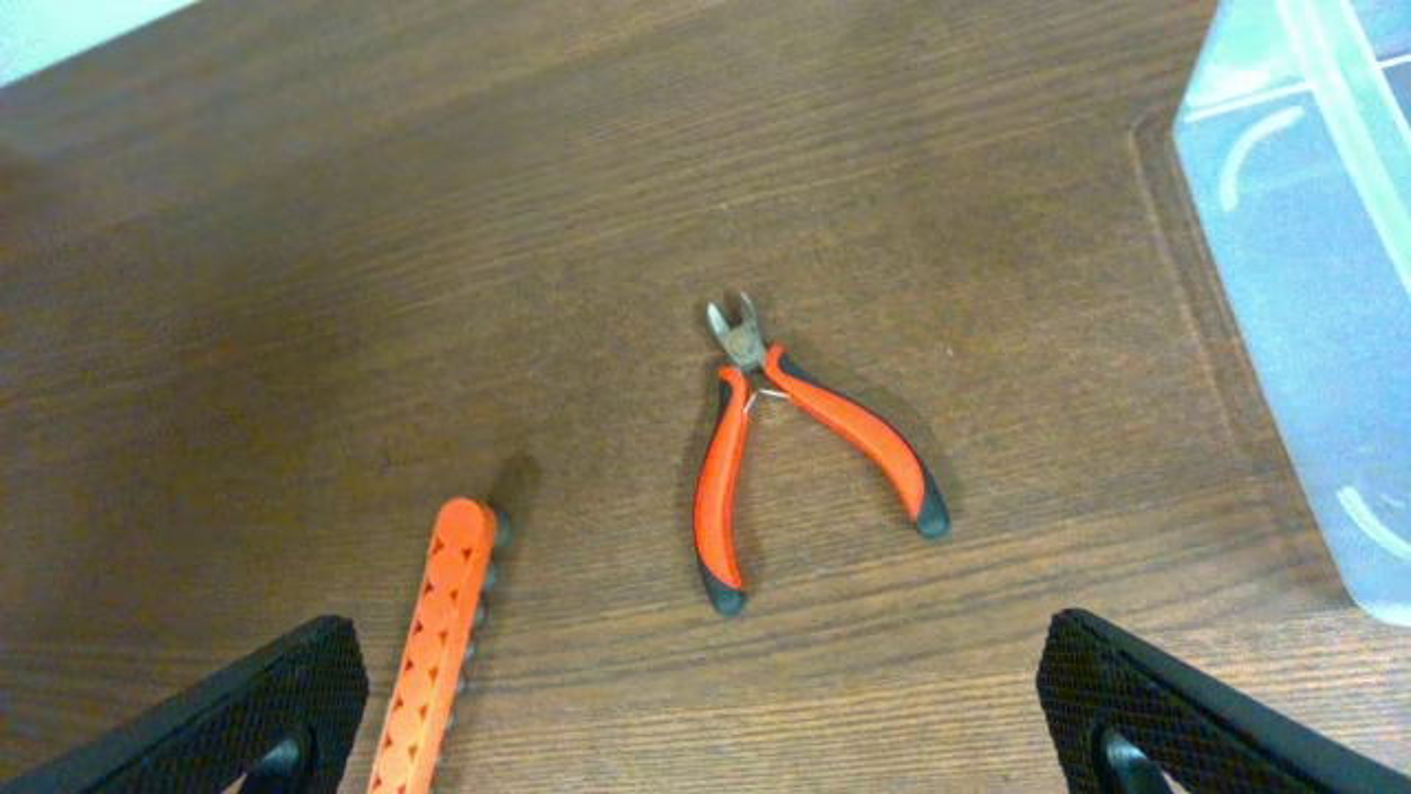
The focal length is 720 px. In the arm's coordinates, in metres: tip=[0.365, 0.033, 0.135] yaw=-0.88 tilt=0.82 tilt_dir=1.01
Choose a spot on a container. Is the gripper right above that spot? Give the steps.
Container: at (1290, 120)
Where the gripper would land: (846, 642)
Gap right in the picture ≈ 0.115 m
Gap up in the picture ≈ 0.114 m
Picture right, in the arm's axes = (cos(yaw), sin(yaw)) = (cos(-0.88), sin(-0.88)) = (0.637, -0.771)
Picture up, in the arm's axes = (-sin(yaw), cos(yaw)) = (0.771, 0.637)
Move = gap right × picture right + gap up × picture up = 0.115 × (0.637, -0.771) + 0.114 × (0.771, 0.637) = (0.161, -0.016) m
Target = tip + move = (0.365, 0.033) + (0.161, -0.016) = (0.526, 0.017) m
Length of the move = √(0.161² + (-0.016)²) = 0.162 m
Lined up (within 0.02 m)? 0.162 ≥ 0.02, so no
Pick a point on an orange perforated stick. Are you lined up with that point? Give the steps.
Orange perforated stick: at (468, 530)
Where the gripper would land: (846, 642)
Gap right in the picture ≈ -0.127 m
Gap up in the picture ≈ 0.036 m
Picture right, in the arm's axes = (cos(yaw), sin(yaw)) = (cos(-0.88), sin(-0.88)) = (0.637, -0.771)
Picture up, in the arm's axes = (-sin(yaw), cos(yaw)) = (0.771, 0.637)
Move = gap right × picture right + gap up × picture up = -0.127 × (0.637, -0.771) + 0.036 × (0.771, 0.637) = (-0.053, 0.121) m
Target = tip + move = (0.365, 0.033) + (-0.053, 0.121) = (0.312, 0.154) m
Length of the move = √((-0.053)² + 0.121²) = 0.132 m
Lined up (within 0.02 m)? 0.132 ≥ 0.02, so no
